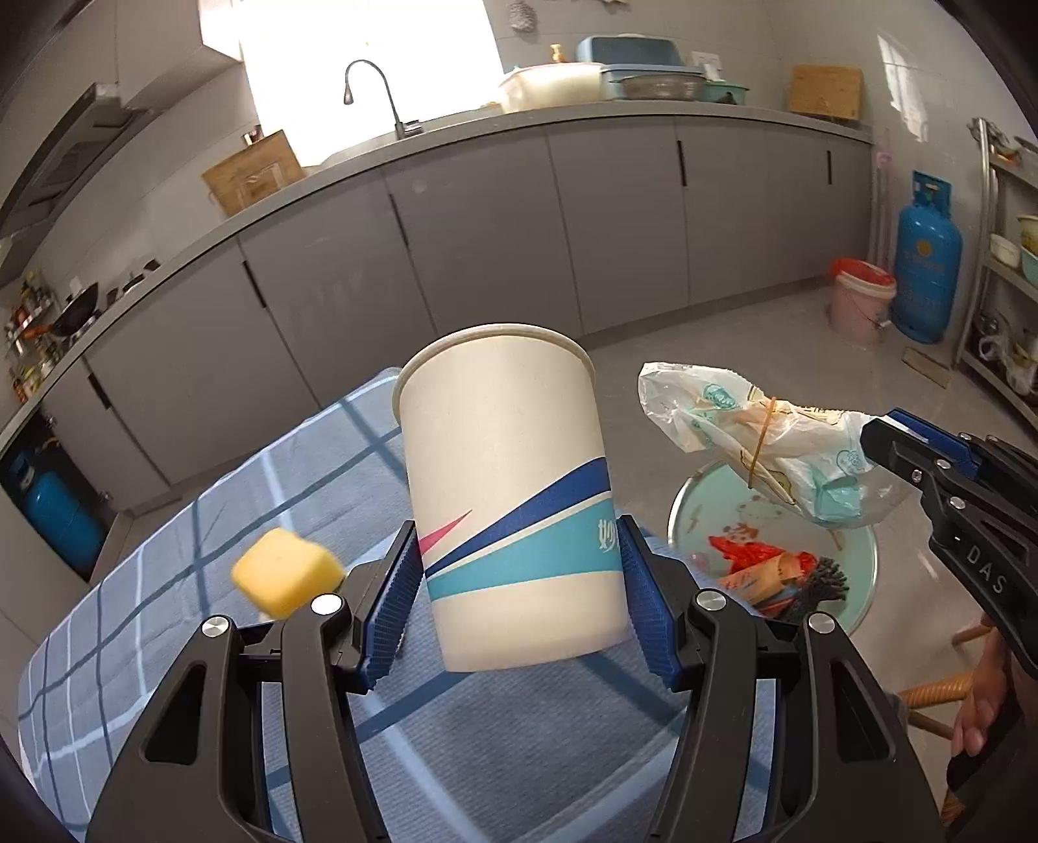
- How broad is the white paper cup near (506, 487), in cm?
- My estimate is 5.3 cm.
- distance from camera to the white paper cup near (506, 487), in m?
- Looks like 0.094 m.
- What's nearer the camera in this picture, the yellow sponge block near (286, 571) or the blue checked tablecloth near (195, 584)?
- The yellow sponge block is nearer the lens.
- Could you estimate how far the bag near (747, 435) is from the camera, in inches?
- Somewhere near 6.5 in.
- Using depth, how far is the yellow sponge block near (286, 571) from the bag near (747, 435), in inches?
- ~9.8 in
